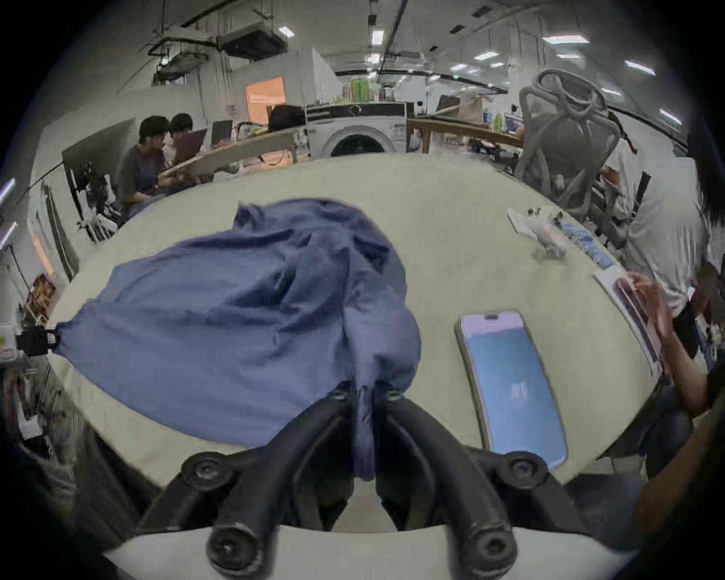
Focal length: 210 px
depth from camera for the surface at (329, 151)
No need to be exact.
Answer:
About 1.12 m
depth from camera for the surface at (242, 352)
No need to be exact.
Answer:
About 0.15 m
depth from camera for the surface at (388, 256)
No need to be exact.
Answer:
About 0.23 m
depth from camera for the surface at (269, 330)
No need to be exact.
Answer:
About 0.16 m
